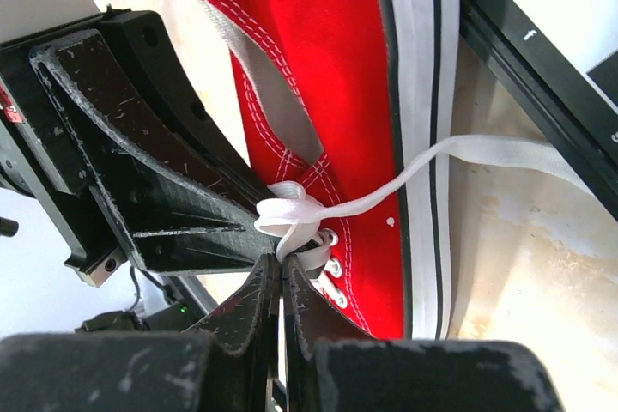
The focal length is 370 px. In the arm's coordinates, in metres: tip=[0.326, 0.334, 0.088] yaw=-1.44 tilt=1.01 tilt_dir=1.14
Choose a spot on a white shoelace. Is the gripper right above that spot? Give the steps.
White shoelace: at (293, 214)
Going straight down, the gripper lands at: (393, 217)
Offset right in the image ≈ 0.007 m, after correcting for the viewing angle (in raw pixels, the point is left of the landing spot)
Offset up in the image ≈ 0.021 m
Image right, in the arm's axes = (cos(yaw), sin(yaw)) = (cos(-1.44), sin(-1.44)) = (0.130, -0.991)
Image up, in the arm's axes = (-sin(yaw), cos(yaw)) = (0.991, 0.130)
Move = offset right * image right + offset up * image up = 0.007 * (0.130, -0.991) + 0.021 * (0.991, 0.130) = (0.022, -0.004) m
Target = tip + move = (0.326, 0.334) + (0.022, -0.004) = (0.348, 0.330) m
Length of the move = sqrt(0.022^2 + (-0.004)^2) = 0.022 m
Lined up (within 0.02 m)? 0.022 >= 0.02, so no
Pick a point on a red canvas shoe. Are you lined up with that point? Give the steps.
Red canvas shoe: at (334, 142)
Going straight down, the gripper lands at: (393, 217)
Offset right in the image ≈ 0.017 m, after correcting for the viewing angle (in raw pixels, the point is left of the landing spot)
Offset up in the image ≈ 0.049 m
Image right, in the arm's axes = (cos(yaw), sin(yaw)) = (cos(-1.44), sin(-1.44)) = (0.130, -0.991)
Image up, in the arm's axes = (-sin(yaw), cos(yaw)) = (0.991, 0.130)
Move = offset right * image right + offset up * image up = 0.017 * (0.130, -0.991) + 0.049 * (0.991, 0.130) = (0.051, -0.010) m
Target = tip + move = (0.326, 0.334) + (0.051, -0.010) = (0.377, 0.324) m
Length of the move = sqrt(0.051^2 + (-0.010)^2) = 0.052 m
Lined up (within 0.02 m)? 0.052 >= 0.02, so no
